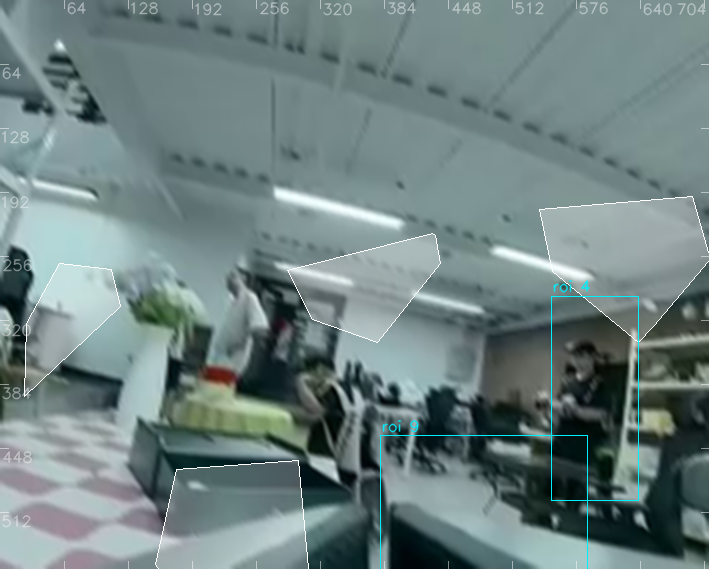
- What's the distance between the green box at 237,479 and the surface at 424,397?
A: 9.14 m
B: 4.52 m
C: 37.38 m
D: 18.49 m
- B
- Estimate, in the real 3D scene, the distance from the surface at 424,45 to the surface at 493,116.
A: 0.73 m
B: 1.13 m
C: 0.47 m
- A
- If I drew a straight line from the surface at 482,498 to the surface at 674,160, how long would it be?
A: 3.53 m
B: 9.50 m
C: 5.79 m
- A
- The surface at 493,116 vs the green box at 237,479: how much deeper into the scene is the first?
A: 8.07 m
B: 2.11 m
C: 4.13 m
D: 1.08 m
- B
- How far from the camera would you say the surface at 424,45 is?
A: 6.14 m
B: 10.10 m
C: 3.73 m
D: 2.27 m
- D
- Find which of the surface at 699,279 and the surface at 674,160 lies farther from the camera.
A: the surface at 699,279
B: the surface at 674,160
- A
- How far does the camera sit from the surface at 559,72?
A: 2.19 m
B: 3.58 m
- A
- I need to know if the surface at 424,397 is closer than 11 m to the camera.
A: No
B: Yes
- B
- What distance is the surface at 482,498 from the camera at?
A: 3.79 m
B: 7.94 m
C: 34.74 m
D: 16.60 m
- A
